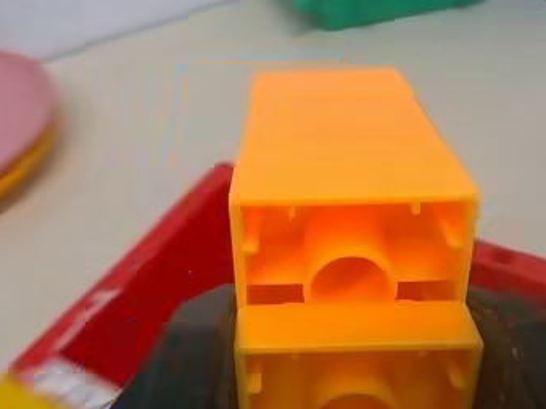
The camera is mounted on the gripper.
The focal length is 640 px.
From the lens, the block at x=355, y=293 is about eight centimetres away.
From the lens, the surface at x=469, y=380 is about eight centimetres away.
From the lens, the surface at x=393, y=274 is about eight centimetres away.
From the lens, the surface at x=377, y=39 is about fifty-four centimetres away.
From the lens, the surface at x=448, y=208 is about eight centimetres away.
